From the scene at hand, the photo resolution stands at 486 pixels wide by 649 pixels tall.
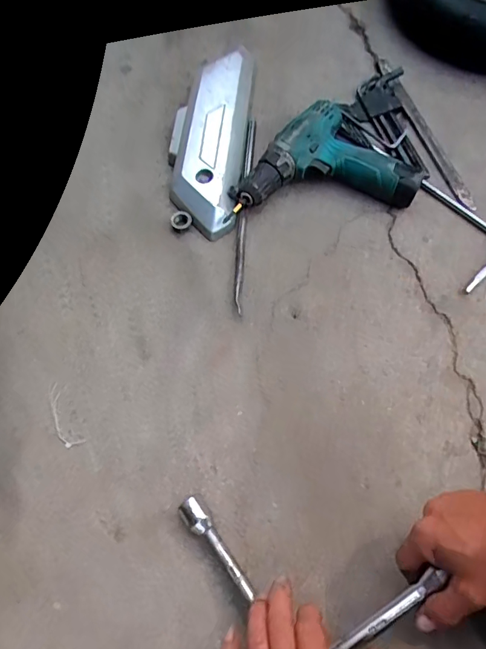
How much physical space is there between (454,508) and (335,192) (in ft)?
1.28

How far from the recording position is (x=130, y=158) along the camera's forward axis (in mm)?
631

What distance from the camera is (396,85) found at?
2.157 feet

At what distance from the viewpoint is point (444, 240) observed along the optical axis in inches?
23.28

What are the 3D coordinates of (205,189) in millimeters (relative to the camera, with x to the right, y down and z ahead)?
(-46, -167, 588)

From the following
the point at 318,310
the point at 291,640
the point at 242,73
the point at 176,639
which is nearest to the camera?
the point at 291,640

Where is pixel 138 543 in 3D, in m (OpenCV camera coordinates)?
(-0.104, 0.218, 0.472)

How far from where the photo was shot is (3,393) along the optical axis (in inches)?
20.47

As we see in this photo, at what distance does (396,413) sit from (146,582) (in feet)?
1.01

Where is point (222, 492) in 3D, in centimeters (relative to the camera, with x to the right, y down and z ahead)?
(-2.1, 17.3, 48.9)

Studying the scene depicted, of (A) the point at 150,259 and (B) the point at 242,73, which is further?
(B) the point at 242,73

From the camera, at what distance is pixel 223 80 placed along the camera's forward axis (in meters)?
0.63

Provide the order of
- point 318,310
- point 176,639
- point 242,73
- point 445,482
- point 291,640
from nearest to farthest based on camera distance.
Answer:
1. point 291,640
2. point 176,639
3. point 445,482
4. point 318,310
5. point 242,73

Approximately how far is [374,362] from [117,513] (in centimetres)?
32.2

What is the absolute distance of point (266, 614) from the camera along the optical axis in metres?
0.37

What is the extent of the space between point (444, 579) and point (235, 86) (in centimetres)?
61.1

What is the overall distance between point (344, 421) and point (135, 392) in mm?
233

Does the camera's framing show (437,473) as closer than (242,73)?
Yes

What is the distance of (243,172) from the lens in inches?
24.17

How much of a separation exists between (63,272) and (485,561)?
0.51 m

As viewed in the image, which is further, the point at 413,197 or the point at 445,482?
the point at 413,197

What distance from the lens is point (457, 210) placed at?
0.61 meters

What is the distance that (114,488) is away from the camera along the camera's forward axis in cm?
48.9
